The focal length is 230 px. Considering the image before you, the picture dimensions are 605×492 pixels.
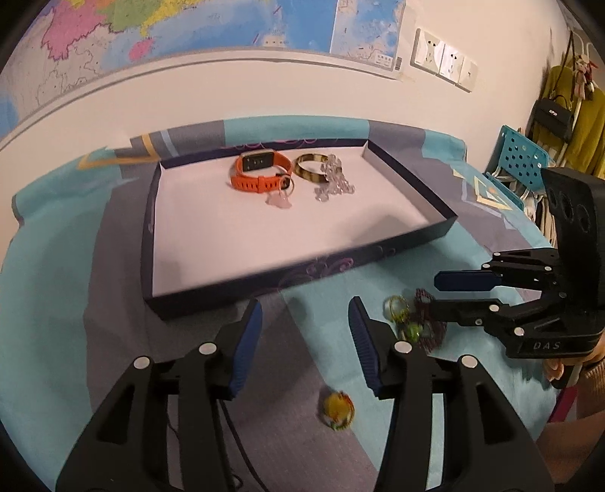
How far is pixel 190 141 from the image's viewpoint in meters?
0.28

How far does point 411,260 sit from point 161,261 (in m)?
0.23

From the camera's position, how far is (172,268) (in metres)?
0.16

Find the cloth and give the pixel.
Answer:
[49, 302]

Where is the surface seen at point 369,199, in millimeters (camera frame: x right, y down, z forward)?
(76, -53, 263)

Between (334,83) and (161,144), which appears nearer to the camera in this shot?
(161,144)

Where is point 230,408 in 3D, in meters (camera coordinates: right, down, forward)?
(-0.043, 0.096, 0.107)

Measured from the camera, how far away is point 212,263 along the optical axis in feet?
0.57

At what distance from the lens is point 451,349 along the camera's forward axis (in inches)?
5.69

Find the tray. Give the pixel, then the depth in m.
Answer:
(151, 235), 0.156 m

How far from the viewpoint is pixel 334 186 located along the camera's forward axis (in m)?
0.26

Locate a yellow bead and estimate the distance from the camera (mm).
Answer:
(338, 410), 107 mm

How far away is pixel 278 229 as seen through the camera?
209mm

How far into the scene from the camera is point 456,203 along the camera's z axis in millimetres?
298

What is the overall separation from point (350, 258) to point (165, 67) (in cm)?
32.9

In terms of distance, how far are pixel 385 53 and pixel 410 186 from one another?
0.26 m

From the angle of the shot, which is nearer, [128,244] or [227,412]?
[227,412]

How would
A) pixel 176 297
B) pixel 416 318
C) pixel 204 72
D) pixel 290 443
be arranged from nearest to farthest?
pixel 290 443, pixel 176 297, pixel 416 318, pixel 204 72

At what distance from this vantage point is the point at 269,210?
22.4cm

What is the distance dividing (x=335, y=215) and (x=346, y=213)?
0.044 ft
